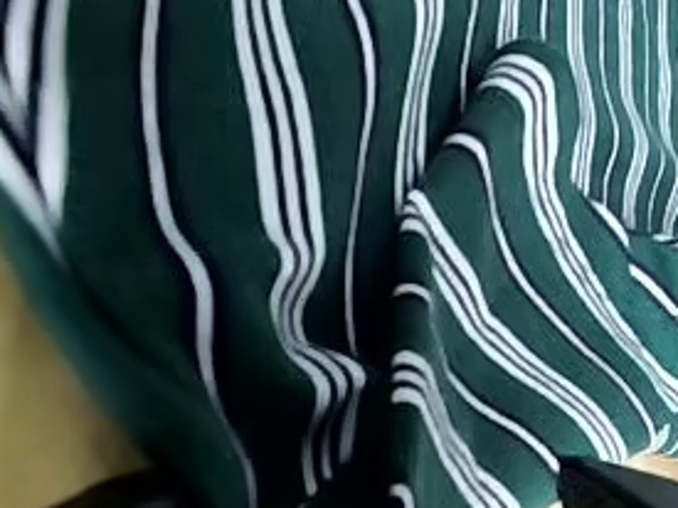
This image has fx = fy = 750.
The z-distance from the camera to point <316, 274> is 0.119 m.
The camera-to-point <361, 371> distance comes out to 0.115 m.
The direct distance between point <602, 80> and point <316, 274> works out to 0.137 m.
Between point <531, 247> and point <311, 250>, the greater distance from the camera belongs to point <531, 247>.
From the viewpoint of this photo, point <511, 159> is 0.173 m away.
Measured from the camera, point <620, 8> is 0.246 m away.
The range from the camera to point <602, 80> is 0.223 m.
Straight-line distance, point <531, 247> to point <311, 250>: 0.070 m.
